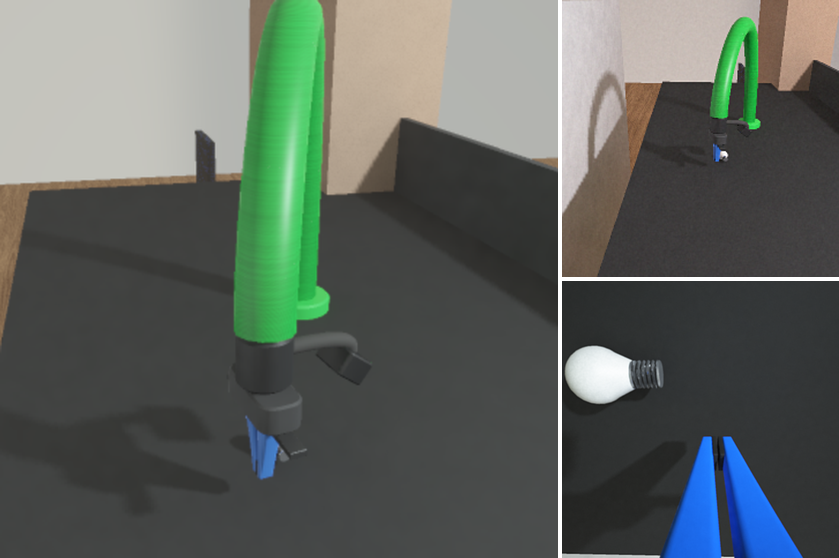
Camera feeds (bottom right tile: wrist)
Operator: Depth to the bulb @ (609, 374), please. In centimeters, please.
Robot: About 8.5 cm
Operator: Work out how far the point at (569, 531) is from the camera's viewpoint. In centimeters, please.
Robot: About 21.9 cm
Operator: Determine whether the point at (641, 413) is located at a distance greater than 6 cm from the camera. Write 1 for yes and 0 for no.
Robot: 1
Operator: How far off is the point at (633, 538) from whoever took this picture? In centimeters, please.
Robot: About 23.6 cm
